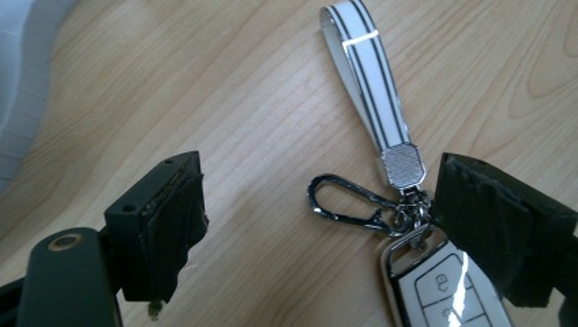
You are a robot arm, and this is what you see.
(1) If you stood behind the camera looking the way it points, which hand would be on the side of the fob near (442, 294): right or left?
Solution: right
(2) Which way should the camera turn, left or right, for the fob to leave the frame before whatever is at the centre of the current view does?
Solution: left
(3) If the photo were a map with north at the top, would the fob be south of the metal clip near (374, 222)?
Solution: yes
(4) If the screen darkens row by row starting at the bottom, which of the fob or the metal clip goes dark first?
Solution: the fob
